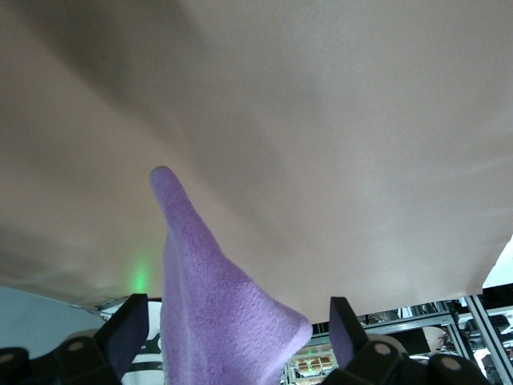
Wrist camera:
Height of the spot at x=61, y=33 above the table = 0mm
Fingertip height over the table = 253mm
